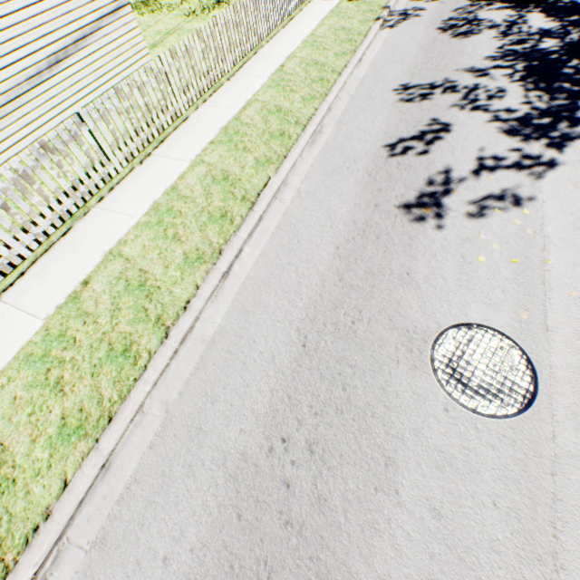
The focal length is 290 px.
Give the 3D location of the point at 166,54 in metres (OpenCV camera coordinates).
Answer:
(-2.82, -5.35, 6.60)

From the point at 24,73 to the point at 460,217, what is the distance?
9870mm

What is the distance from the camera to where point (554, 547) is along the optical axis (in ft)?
8.38

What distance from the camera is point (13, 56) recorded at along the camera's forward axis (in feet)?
21.1

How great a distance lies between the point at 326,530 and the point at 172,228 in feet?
15.7

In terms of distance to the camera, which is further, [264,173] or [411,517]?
[264,173]

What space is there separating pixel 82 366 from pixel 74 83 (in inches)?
317

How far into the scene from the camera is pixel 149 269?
183 inches

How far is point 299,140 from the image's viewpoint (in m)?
6.26

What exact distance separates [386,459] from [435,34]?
11.7 m

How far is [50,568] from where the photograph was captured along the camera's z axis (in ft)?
9.29

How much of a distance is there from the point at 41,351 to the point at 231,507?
11.0ft

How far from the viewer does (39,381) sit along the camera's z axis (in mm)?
3787

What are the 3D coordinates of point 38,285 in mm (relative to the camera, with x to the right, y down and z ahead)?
(-4089, -81, 4715)

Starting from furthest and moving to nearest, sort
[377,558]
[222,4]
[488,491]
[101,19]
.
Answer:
[222,4] → [101,19] → [488,491] → [377,558]

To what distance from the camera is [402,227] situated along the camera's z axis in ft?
15.6

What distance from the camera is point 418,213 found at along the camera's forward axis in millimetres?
4887

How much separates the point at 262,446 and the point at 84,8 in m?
11.0

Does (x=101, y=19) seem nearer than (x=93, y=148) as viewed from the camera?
No

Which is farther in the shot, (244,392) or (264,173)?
(264,173)

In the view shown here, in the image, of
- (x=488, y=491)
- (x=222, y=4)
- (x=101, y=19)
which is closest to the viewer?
(x=488, y=491)

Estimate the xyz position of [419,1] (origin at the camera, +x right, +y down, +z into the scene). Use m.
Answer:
(4.74, -10.59, 10.64)

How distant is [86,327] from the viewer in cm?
417
